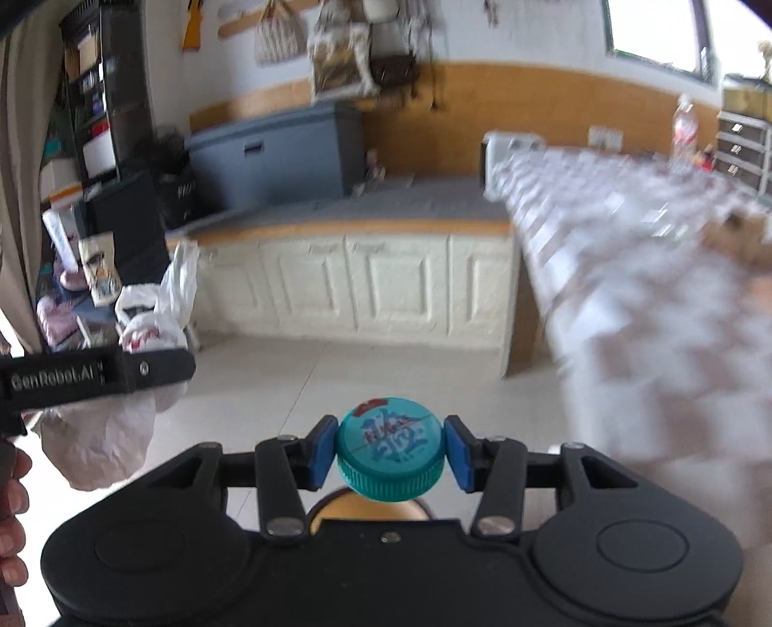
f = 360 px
From this photo, how wide is the teal bottle cap? Reply in plain English. Just about 38 mm.
